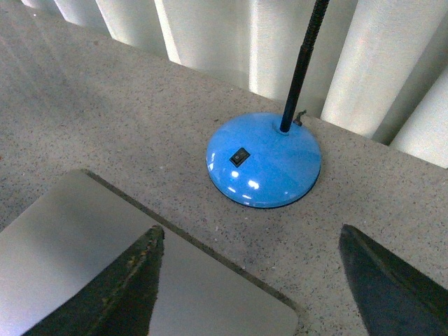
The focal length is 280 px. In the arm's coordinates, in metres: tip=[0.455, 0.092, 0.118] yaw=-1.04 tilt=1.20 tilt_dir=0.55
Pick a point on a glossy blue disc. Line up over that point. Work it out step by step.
Glossy blue disc: pixel (281, 169)
Spot straight below the gripper: (242, 326)
Offset right in the picture ≈ 0.048 m
Offset up in the picture ≈ 0.153 m
Picture right, in the arm's axes = (cos(yaw), sin(yaw)) = (cos(-1.04), sin(-1.04)) = (0.506, -0.862)
Picture up, in the arm's axes = (-sin(yaw), cos(yaw)) = (0.862, 0.506)
Move = offset right × picture right + offset up × picture up = 0.048 × (0.506, -0.862) + 0.153 × (0.862, 0.506) = (0.156, 0.036) m
New position = tip + move = (0.455, 0.092) + (0.156, 0.036) = (0.611, 0.128) m
Distance to move = √(0.156² + 0.036²) = 0.160 m
Lined up before moving (within 0.02 m)? 0.160 ≥ 0.02, so no
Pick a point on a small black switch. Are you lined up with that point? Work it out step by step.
Small black switch: pixel (240, 157)
Spot straight below the gripper: (242, 326)
Offset right in the picture ≈ 0.002 m
Offset up in the picture ≈ 0.162 m
Picture right, in the arm's axes = (cos(yaw), sin(yaw)) = (cos(-1.04), sin(-1.04)) = (0.506, -0.862)
Picture up, in the arm's axes = (-sin(yaw), cos(yaw)) = (0.862, 0.506)
Move = offset right × picture right + offset up × picture up = 0.002 × (0.506, -0.862) + 0.162 × (0.862, 0.506) = (0.141, 0.080) m
New position = tip + move = (0.455, 0.092) + (0.141, 0.080) = (0.596, 0.172) m
Distance to move = √(0.141² + 0.080²) = 0.162 m
Lined up (within 0.02 m)? 0.162 ≥ 0.02, so no
